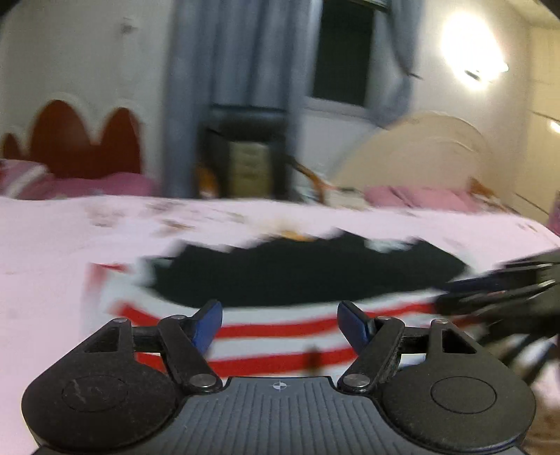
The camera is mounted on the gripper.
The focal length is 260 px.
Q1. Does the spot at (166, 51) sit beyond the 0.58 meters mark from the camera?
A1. Yes.

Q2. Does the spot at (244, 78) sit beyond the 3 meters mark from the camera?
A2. No.

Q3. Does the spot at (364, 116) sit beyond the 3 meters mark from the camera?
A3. No.

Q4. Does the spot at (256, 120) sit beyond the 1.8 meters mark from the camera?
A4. No.

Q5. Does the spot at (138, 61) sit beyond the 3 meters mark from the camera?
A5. No.

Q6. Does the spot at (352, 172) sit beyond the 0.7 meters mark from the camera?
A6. Yes.

